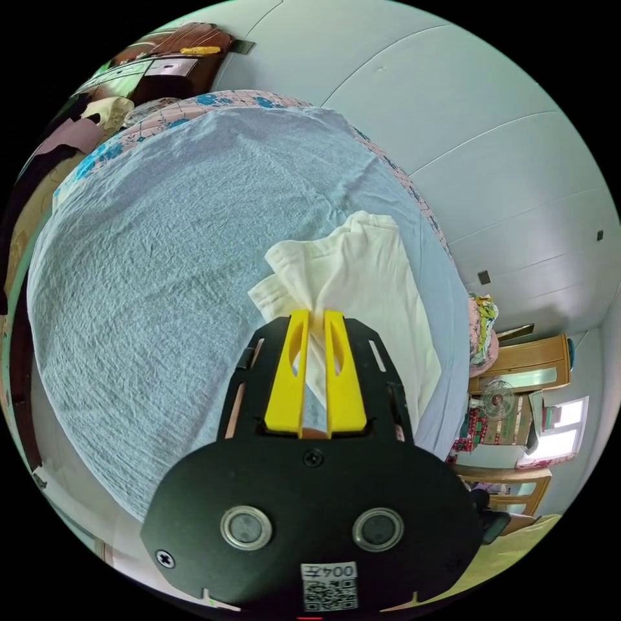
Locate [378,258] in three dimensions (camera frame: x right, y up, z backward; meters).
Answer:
(0.124, 0.111, -0.322)

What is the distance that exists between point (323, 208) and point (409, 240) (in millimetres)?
380

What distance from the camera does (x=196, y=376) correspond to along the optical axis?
162 millimetres

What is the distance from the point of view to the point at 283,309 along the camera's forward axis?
21.1cm

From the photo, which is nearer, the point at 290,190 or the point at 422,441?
the point at 290,190

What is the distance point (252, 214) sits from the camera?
0.232 m

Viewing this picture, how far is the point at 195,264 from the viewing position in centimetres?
17.9

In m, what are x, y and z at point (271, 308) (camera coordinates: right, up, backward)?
(-0.047, 0.009, -0.203)

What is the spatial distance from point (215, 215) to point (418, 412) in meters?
0.521

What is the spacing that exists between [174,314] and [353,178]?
52.4 cm

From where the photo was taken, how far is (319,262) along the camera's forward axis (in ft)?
0.834

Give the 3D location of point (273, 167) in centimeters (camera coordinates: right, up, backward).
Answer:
(-7.3, 27.8, -26.7)

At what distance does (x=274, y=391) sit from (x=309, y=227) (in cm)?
28.0

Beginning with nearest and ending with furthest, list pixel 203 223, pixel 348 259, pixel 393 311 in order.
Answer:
pixel 203 223, pixel 348 259, pixel 393 311

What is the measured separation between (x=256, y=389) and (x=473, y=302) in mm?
2034

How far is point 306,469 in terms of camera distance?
43 millimetres

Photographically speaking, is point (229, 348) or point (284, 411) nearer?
point (284, 411)

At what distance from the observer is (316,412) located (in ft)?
0.760

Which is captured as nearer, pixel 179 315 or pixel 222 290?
pixel 179 315

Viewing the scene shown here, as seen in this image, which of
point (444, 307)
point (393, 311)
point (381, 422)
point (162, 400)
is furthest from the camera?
point (444, 307)

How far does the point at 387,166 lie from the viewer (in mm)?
674

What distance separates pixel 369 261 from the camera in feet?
1.009

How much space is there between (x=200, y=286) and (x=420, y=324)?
1.501ft
